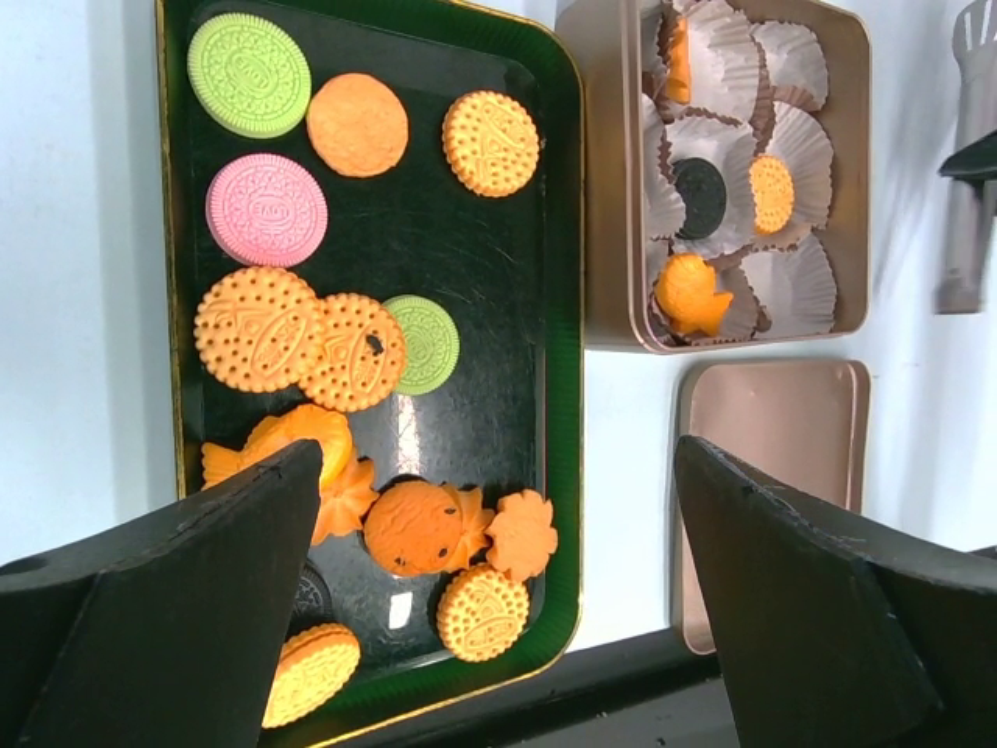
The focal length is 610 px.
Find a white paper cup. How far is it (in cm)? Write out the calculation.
Pixel: (795, 287)
Endpoints: (784, 252), (801, 336)
Apparent span = √((801 - 784)² + (336 - 252)²) = 86 px
Physical span ≈ 5.5 cm
Distance from the camera = focal length · physical span / apparent span = 610 · 5.5 / 86 = 39.0 cm
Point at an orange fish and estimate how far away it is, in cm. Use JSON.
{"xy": [687, 295], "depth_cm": 33.8}
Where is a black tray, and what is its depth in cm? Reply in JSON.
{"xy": [500, 261], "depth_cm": 30.1}
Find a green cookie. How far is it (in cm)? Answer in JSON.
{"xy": [246, 69], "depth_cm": 23.0}
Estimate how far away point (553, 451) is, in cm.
31.8
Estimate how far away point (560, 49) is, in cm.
28.6
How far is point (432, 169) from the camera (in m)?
0.280
